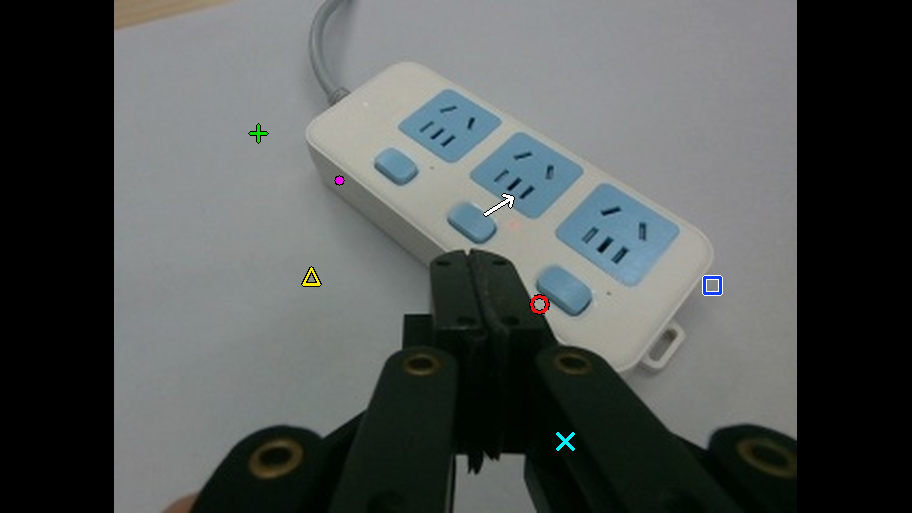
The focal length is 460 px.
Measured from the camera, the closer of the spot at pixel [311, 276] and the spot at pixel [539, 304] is the spot at pixel [539, 304].
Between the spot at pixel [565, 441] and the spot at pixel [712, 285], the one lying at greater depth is the spot at pixel [712, 285].
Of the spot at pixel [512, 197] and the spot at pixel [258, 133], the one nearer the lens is the spot at pixel [512, 197].
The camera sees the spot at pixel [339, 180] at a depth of 0.21 m.
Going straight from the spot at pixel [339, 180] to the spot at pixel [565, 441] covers 0.17 m.
